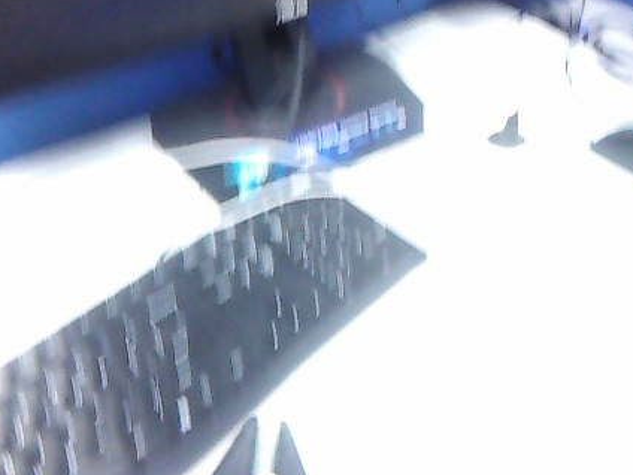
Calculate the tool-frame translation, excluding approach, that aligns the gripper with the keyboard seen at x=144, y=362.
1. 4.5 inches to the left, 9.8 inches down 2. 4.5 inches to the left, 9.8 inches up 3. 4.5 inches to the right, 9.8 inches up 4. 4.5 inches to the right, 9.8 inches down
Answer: 1
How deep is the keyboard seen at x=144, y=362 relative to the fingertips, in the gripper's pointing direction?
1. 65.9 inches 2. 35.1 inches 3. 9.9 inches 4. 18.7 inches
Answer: 3
